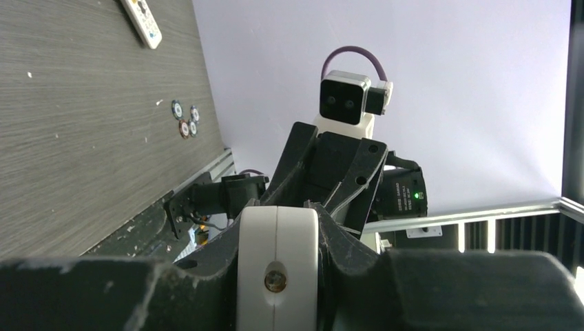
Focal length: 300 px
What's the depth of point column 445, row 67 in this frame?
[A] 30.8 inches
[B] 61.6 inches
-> A
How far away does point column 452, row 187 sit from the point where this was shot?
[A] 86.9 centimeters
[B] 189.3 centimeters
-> A
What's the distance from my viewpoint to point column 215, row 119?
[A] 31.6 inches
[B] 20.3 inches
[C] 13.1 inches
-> A
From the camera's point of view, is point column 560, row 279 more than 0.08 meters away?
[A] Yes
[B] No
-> B
